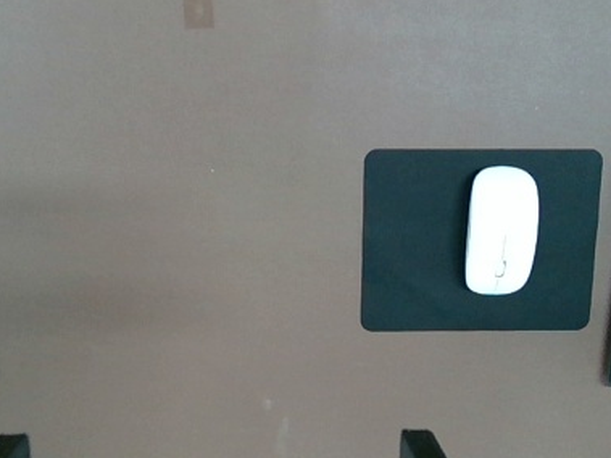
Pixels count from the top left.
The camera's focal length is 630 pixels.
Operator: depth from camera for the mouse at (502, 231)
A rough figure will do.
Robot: 54cm.
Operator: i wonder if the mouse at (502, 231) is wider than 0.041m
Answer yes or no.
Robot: Yes.
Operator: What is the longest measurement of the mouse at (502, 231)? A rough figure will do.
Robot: 11cm.
